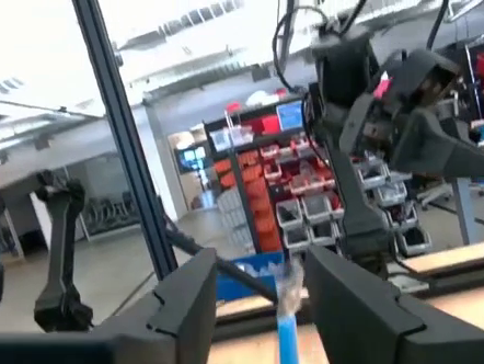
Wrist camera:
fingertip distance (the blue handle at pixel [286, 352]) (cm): 3.9
